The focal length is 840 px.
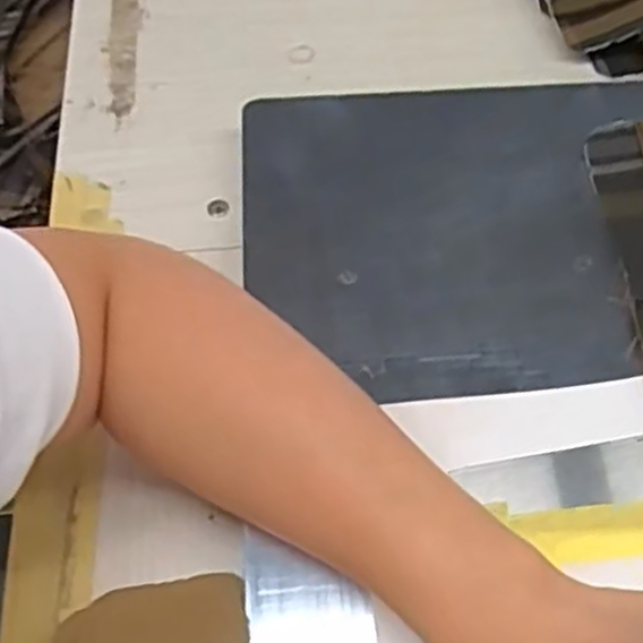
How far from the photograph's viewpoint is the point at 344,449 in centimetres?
32.8

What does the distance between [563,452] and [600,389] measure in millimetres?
38

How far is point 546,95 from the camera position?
48.4 centimetres

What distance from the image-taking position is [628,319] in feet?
1.309

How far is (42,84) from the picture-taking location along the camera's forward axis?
78.1cm

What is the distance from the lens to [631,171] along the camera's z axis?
1.447 ft

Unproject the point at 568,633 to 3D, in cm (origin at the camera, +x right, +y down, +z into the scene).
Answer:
(8.8, 11.1, 28.4)

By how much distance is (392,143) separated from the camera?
47.4 centimetres

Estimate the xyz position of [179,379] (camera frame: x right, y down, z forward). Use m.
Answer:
(-0.055, 0.024, 0.344)

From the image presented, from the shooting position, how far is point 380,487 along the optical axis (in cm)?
31.9

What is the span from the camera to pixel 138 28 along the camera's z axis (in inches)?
21.83

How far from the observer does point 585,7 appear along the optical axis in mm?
520

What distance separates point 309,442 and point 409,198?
0.178 metres

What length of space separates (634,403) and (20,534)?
11.49 inches

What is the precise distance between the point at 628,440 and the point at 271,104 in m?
0.271

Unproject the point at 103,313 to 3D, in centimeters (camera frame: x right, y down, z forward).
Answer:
(-8.4, -0.2, 34.9)

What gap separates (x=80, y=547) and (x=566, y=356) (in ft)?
0.803
